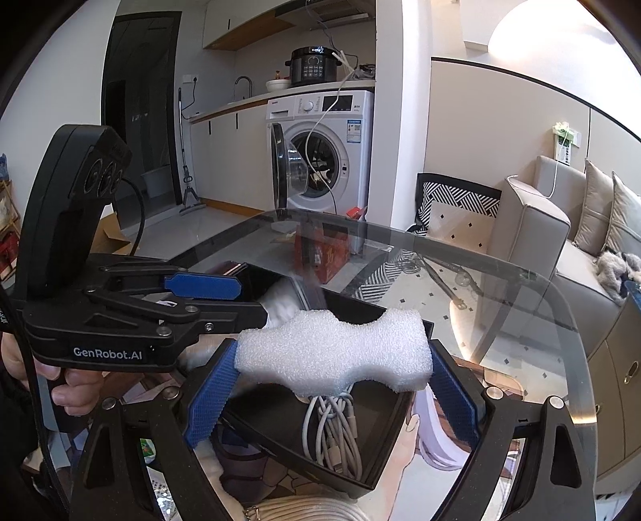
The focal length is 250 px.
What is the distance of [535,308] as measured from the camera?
0.303m

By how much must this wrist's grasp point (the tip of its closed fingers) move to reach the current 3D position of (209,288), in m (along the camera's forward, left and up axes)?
(0.039, 0.093, 0.028)

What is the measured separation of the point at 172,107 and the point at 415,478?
2593 mm

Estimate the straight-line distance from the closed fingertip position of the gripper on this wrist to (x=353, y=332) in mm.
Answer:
23

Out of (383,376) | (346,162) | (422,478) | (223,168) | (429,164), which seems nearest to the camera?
(383,376)

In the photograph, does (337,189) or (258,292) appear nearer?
(258,292)

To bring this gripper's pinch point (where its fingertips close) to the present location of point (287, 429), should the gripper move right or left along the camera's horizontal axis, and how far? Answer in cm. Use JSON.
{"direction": "left", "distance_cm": 3.5}

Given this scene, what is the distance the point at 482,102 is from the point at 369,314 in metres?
1.520

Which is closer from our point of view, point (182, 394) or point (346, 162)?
point (182, 394)

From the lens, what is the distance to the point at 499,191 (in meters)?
1.135

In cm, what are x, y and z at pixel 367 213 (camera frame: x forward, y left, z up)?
(115.8, -16.7, 31.0)

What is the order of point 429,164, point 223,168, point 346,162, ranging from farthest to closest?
1. point 223,168
2. point 429,164
3. point 346,162

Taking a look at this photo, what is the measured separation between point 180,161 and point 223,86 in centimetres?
86.5

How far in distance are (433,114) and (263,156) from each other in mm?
1099

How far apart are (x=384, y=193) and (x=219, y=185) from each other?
4.789ft

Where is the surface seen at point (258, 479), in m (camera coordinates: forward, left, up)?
(0.125, 0.053, -0.144)

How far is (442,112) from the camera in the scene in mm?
1106

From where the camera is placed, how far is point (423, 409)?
0.176 m

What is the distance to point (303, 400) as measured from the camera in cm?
17.9

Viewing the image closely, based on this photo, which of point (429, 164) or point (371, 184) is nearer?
point (371, 184)

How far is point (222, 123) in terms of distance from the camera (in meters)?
1.454

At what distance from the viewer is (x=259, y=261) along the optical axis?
1.266 ft

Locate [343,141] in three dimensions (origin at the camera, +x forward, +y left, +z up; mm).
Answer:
(989, -51, 612)

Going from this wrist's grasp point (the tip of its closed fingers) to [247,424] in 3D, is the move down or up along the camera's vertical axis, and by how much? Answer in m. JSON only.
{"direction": "down", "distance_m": 0.036}

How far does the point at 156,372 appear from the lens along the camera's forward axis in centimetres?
7.9

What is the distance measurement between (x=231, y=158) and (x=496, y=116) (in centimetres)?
180.7

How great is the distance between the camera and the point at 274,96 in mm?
1103
